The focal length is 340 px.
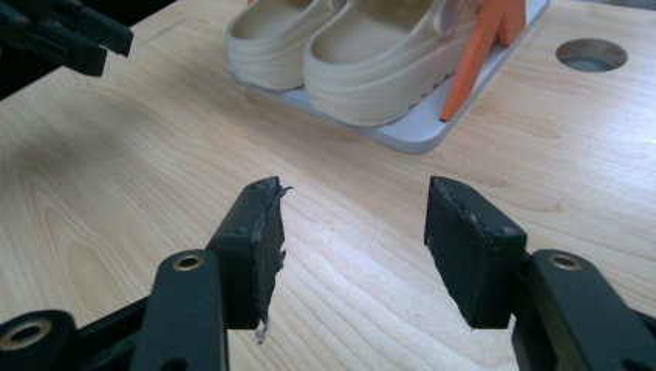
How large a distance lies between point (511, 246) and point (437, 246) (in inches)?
1.09

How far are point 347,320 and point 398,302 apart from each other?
0.100ft

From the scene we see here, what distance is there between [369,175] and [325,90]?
0.069m

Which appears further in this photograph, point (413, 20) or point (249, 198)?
point (413, 20)

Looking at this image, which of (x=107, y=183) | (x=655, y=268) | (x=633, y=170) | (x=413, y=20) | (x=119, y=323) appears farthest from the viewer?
(x=107, y=183)

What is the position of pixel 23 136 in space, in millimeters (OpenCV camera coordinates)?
(-335, -53, 369)

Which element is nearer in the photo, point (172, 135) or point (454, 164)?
point (454, 164)

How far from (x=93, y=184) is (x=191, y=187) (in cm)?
10.1

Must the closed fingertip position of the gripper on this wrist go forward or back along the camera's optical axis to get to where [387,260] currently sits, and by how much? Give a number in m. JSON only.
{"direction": "forward", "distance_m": 0.092}

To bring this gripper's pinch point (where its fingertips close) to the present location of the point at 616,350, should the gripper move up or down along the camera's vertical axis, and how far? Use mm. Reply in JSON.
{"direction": "down", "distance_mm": 17}

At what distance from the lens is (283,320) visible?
0.193 m

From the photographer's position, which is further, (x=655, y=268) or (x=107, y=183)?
(x=107, y=183)

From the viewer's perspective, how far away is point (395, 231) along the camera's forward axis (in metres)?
0.215

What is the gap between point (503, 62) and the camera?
29.4 cm

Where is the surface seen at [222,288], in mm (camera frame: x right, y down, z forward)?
(-20, 20, 65)

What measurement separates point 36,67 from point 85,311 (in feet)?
1.403

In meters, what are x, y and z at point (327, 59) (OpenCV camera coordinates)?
(0.000, -0.096, 0.258)

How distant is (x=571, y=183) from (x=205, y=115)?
30.8 cm

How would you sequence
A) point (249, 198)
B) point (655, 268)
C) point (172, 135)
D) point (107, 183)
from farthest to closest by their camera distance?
point (172, 135), point (107, 183), point (655, 268), point (249, 198)

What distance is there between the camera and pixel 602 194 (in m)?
0.205

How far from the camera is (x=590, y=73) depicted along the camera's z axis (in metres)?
0.269

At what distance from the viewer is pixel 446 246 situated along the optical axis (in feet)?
0.296

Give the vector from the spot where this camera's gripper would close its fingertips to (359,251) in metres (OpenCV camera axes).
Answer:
(0.011, 0.035, 0.099)

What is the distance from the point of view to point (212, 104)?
0.339m

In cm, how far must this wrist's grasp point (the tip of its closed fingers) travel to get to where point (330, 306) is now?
10.3

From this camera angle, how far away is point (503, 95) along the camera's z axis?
10.69 inches

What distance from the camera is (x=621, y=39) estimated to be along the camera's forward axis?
0.286 m
